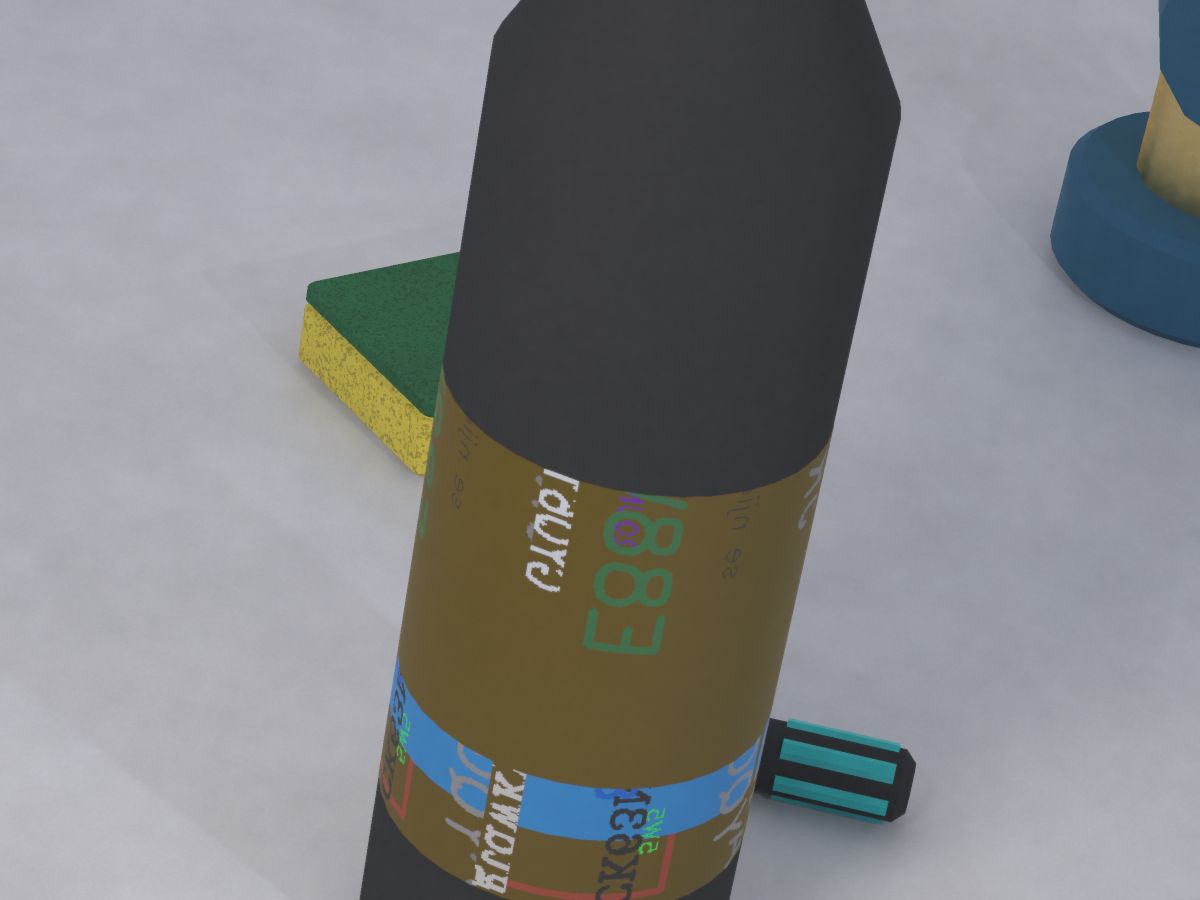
(1) How much distance separates the camera from pixel (x=457, y=398)?
[A] 861 millimetres
[B] 1653 millimetres
Solution: [A] 861 millimetres
(2) Give the 3D distance separating pixel (x=832, y=763) and pixel (x=392, y=843).
[A] 202 millimetres
[B] 134 millimetres
Solution: [B] 134 millimetres
(3) What's the distance from my viewpoint to pixel (x=392, y=843)?
[A] 1504 millimetres
[B] 568 millimetres
[C] 924 millimetres
Solution: [C] 924 millimetres
(4) what depth is pixel (x=153, y=505) at
[A] 2337 millimetres
[B] 1086 millimetres
[C] 505 millimetres
[D] 235 millimetres
Solution: [B] 1086 millimetres
(5) how far pixel (x=848, y=750) from pixel (x=307, y=860)
[A] 441 millimetres
[B] 142 millimetres
[C] 250 millimetres
Solution: [B] 142 millimetres
(6) For the log: distance between pixel (x=319, y=300) and pixel (x=457, y=398)?
[A] 286 millimetres
[B] 569 millimetres
[C] 1131 millimetres
Solution: [A] 286 millimetres
(7) Depth check: which is nearer the camera, pixel (x=307, y=860) or pixel (x=319, y=300)?
[A] pixel (x=319, y=300)
[B] pixel (x=307, y=860)
Solution: [B] pixel (x=307, y=860)
